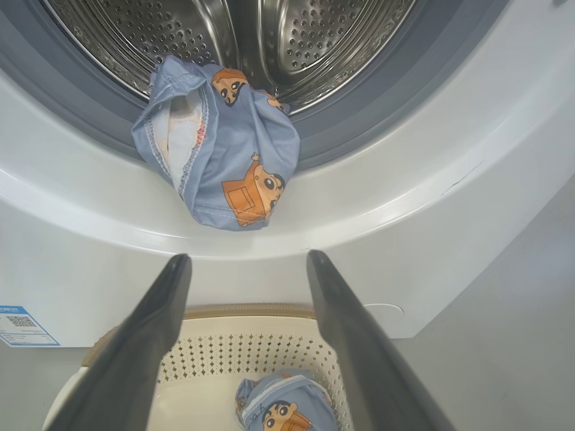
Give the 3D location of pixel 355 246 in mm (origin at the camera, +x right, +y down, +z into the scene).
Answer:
(62, 29, 285)

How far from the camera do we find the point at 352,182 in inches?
9.86

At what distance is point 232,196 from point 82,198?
0.128m

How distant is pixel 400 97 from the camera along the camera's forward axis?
0.674 feet

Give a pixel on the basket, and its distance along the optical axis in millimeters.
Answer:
[257,352], 373 millimeters

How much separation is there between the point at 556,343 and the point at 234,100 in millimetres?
611

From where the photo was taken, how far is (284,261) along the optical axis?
0.942 ft

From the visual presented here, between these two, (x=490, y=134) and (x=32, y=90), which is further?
(x=490, y=134)

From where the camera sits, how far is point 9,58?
0.496 ft

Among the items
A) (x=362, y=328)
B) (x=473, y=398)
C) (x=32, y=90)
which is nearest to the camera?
(x=362, y=328)

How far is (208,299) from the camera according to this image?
1.043 ft

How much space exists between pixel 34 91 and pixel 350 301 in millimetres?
218

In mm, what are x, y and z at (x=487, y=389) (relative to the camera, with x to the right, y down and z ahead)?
(273, 239, 428)

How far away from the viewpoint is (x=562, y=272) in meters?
0.617

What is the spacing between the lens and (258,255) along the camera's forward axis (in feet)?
0.911

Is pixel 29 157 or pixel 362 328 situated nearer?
pixel 362 328

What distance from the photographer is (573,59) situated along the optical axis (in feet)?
0.627

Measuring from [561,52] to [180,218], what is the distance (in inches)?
11.52
